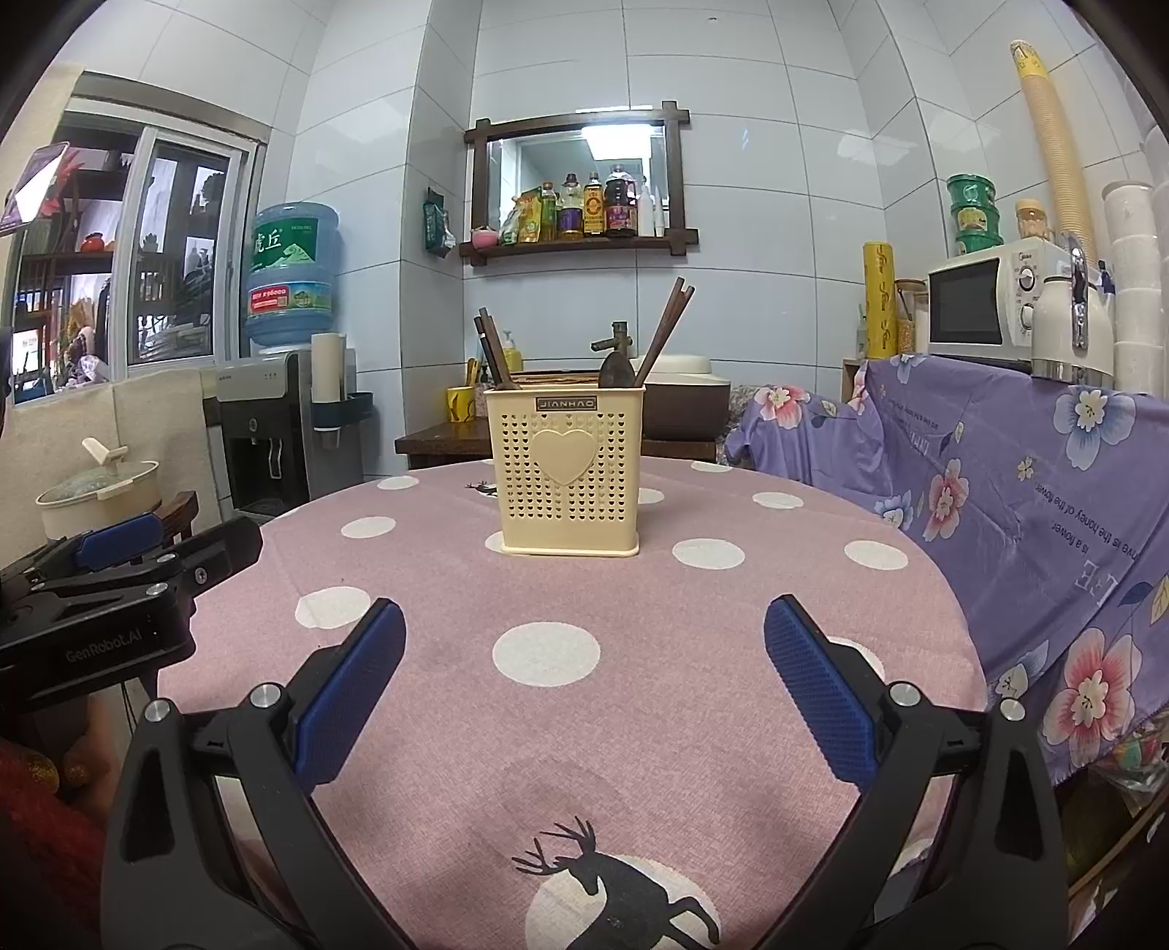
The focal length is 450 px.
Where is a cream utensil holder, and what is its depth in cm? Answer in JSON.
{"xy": [566, 446], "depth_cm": 38.9}
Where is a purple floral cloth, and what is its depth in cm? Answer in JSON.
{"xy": [947, 460], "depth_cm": 65.3}
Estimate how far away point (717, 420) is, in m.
0.96
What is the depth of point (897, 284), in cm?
98.9
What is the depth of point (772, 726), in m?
0.19
